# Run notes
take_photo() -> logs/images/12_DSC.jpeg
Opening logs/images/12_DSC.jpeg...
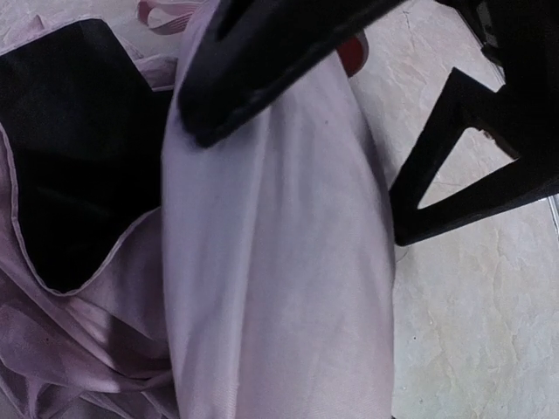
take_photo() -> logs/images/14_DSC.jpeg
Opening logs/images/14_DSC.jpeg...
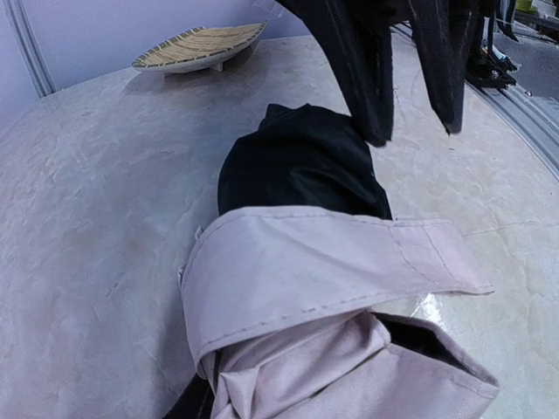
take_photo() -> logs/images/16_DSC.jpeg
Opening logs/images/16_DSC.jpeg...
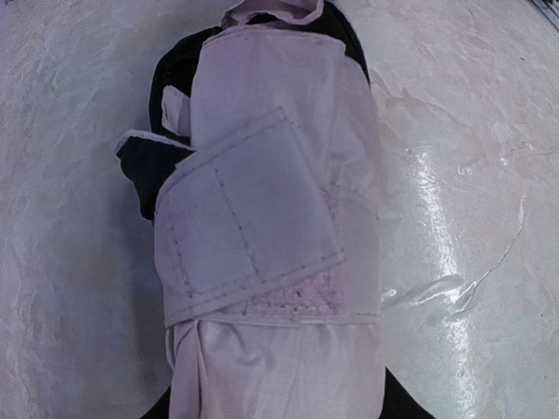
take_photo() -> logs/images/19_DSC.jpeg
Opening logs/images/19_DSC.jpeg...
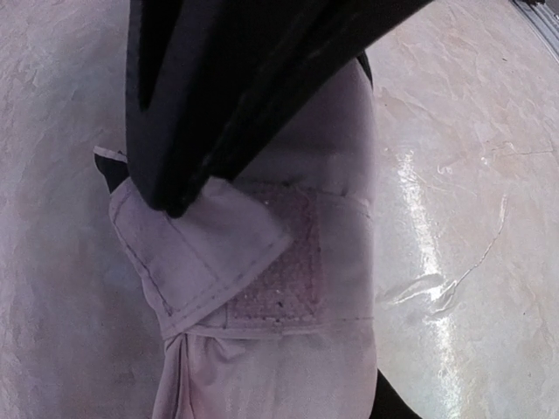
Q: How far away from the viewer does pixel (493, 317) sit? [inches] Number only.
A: 4
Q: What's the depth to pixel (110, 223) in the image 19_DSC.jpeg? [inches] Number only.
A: 5
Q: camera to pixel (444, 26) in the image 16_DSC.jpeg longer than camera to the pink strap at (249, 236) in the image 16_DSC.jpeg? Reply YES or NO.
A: YES
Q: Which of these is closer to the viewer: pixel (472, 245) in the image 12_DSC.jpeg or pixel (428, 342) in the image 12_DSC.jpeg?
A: pixel (428, 342) in the image 12_DSC.jpeg
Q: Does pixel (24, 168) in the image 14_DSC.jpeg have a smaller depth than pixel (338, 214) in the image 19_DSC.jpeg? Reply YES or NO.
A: NO
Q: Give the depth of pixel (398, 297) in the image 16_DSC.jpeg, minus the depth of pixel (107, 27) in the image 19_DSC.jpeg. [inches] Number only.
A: -3
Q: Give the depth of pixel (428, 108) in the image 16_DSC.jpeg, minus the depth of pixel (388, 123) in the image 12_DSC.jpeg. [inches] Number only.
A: -1
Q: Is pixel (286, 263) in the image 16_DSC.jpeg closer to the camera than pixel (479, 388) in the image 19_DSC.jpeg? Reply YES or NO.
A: YES
